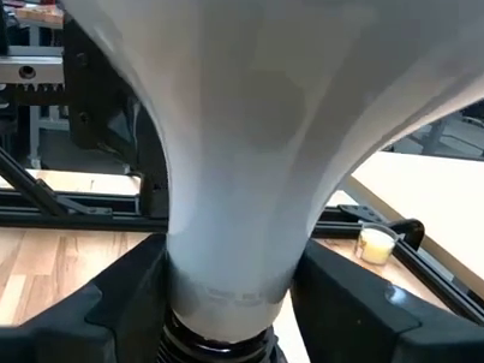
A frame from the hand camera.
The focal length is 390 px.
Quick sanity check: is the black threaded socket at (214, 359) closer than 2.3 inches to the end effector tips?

yes

